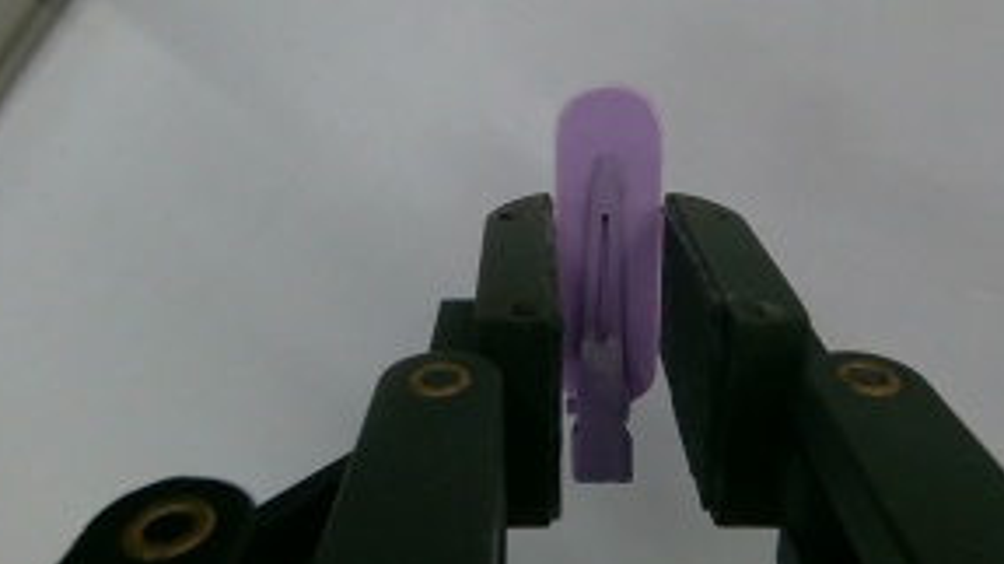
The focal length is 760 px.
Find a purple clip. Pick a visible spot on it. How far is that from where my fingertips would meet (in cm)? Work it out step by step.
Where the fingertips would meet: at (608, 264), depth ~ 11.2 cm
Purple clip: at (606, 166), depth ~ 9.1 cm
Forward = object depth - fingertip depth = 9.1 - 11.2 = -2.1 cm
Right of the fingertips ~ -0.2 cm
Down from the fingertips ~ -1.3 cm
Total distance = sqrt(forward**2 + right**2 + down**2) = sqrt((-2.1)**2 + (-0.2)**2 + (-1.3)**2) = 2.5 cm
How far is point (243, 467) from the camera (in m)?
0.159
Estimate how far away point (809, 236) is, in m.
0.149
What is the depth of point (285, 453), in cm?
15.8
